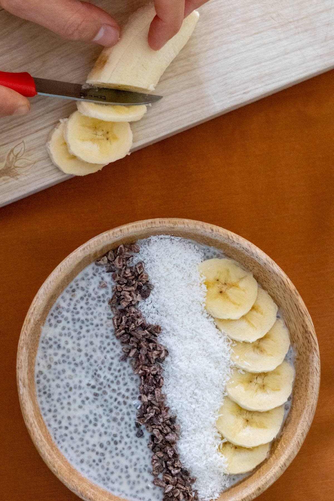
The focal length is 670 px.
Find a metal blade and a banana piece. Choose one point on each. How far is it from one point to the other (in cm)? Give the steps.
Metal blade: at (91, 93), depth ≈ 36.3 cm
Banana piece: at (139, 54), depth ≈ 36.0 cm
Gap across the image ≈ 3.3 cm
Depth gap = 36.3 - 36.0 = 0.3 cm
Total distance = sqrt(gap across the image^2 + depth gap^2) = sqrt(3.3^2 + 0.3^2) = 3.3 cm
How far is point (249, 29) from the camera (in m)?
0.38
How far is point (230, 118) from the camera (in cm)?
40.2
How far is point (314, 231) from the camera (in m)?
0.41
